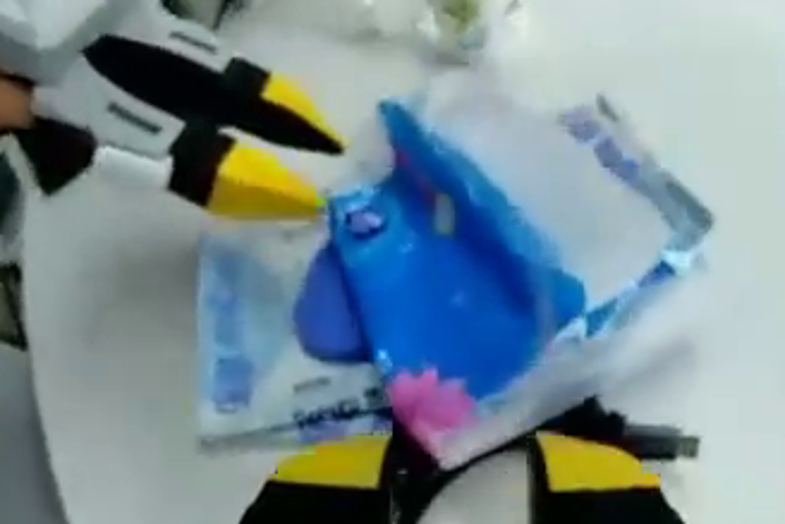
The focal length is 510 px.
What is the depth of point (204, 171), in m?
0.175
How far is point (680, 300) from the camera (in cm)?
17.4
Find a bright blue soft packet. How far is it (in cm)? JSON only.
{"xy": [465, 295], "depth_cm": 15.9}
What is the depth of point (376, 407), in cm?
17.1
